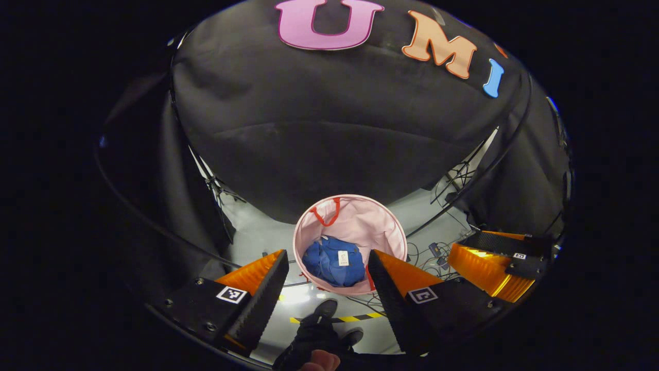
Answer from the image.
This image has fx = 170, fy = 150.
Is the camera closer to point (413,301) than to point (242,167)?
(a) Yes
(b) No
(a) Yes
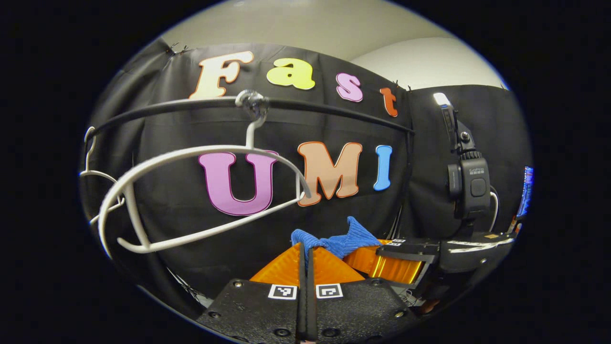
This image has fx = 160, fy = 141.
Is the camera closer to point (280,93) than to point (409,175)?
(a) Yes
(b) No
(a) Yes
